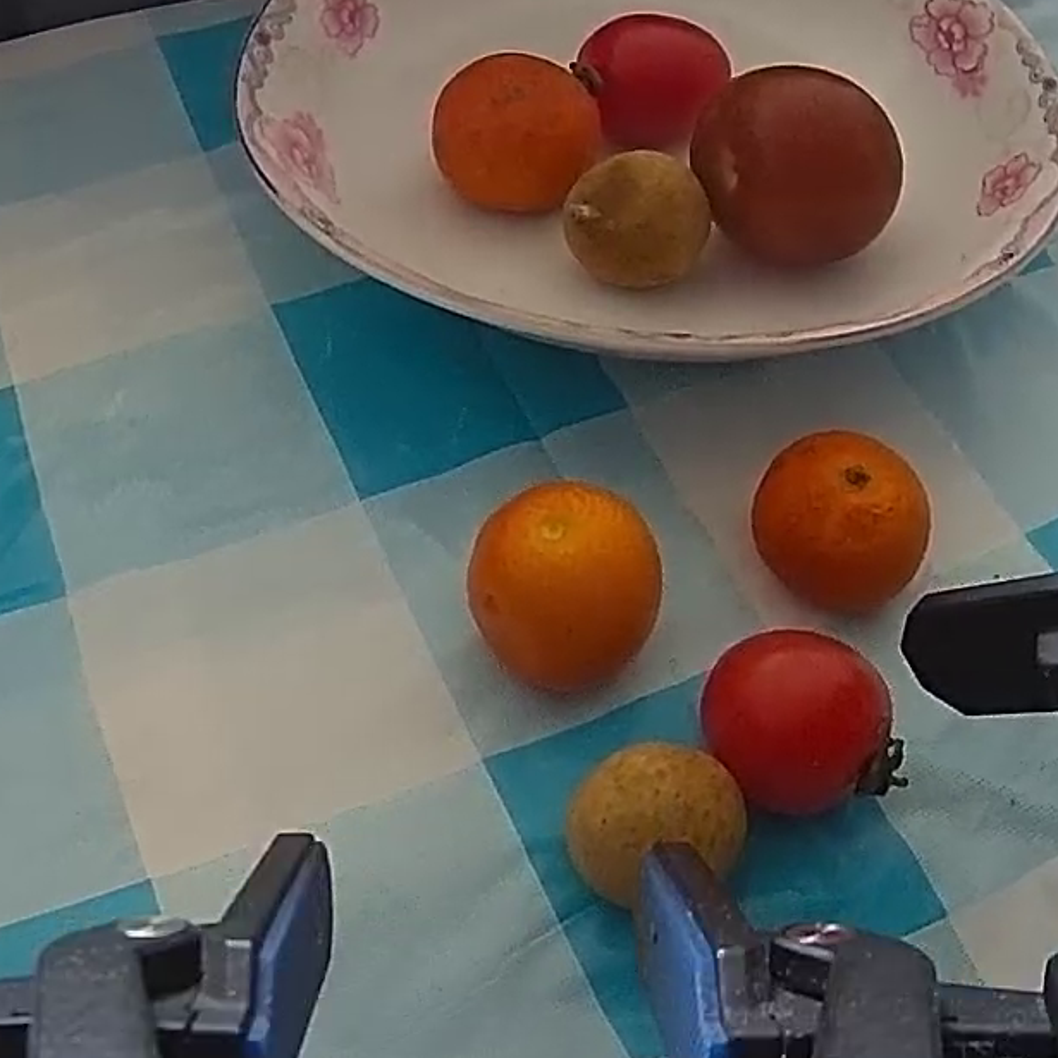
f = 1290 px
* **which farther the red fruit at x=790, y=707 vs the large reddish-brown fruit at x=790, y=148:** large reddish-brown fruit
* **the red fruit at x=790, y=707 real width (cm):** 2.9
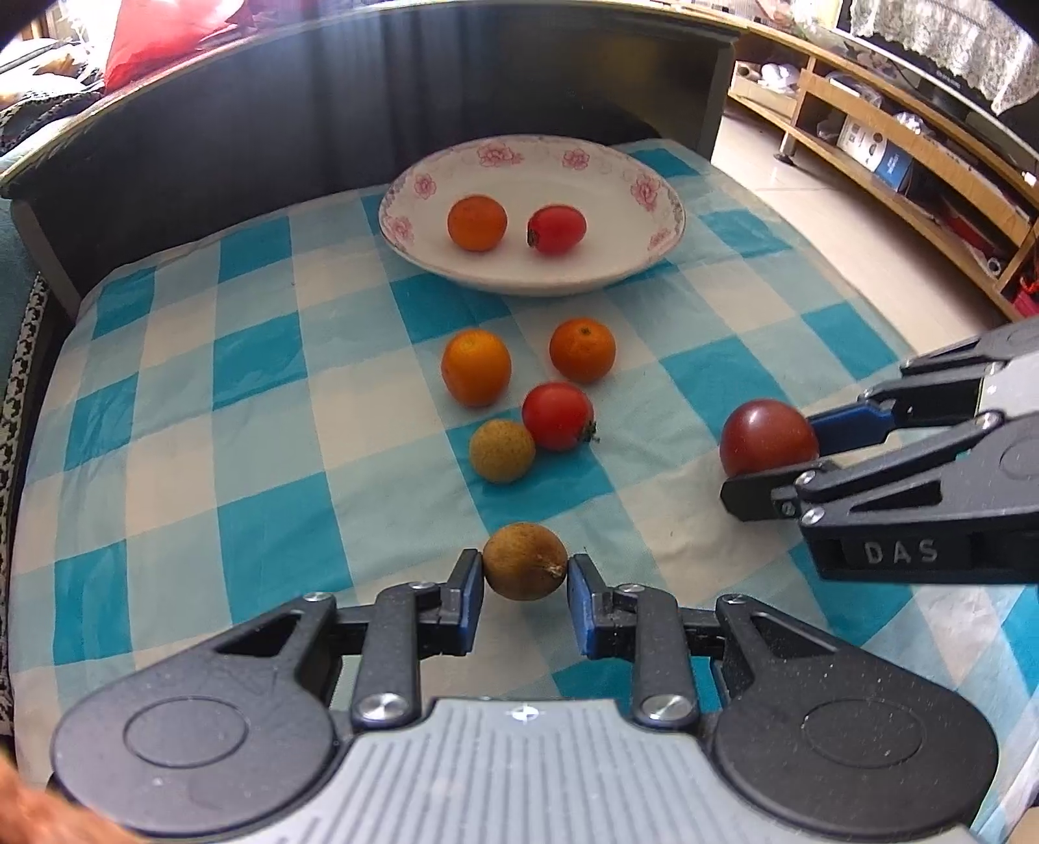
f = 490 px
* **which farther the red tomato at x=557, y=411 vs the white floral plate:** white floral plate
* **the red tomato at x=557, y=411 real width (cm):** 2.8
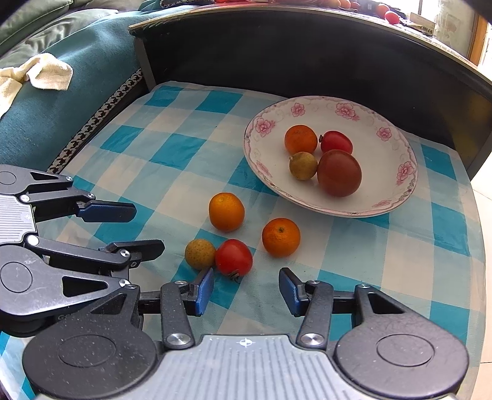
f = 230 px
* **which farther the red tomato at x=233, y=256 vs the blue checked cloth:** blue checked cloth
